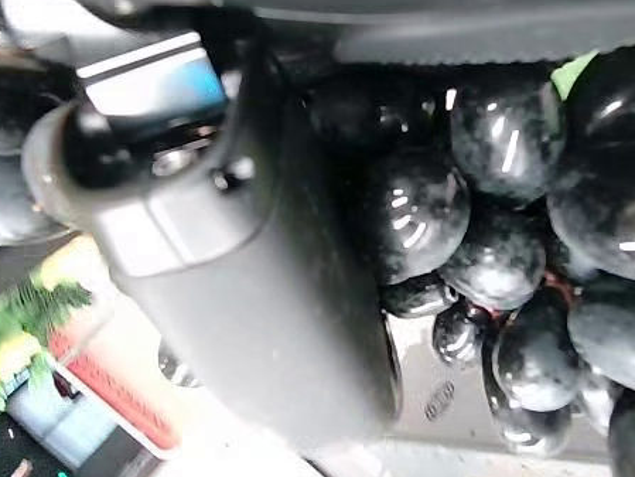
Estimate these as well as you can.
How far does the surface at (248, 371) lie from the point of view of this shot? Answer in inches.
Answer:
~3in
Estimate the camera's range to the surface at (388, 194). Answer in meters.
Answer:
~0.07m
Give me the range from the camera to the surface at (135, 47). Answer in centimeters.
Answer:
~5cm
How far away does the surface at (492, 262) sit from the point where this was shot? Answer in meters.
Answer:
~0.08m
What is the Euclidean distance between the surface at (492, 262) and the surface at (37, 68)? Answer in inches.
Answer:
~3in
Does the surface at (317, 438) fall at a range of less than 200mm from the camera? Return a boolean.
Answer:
true
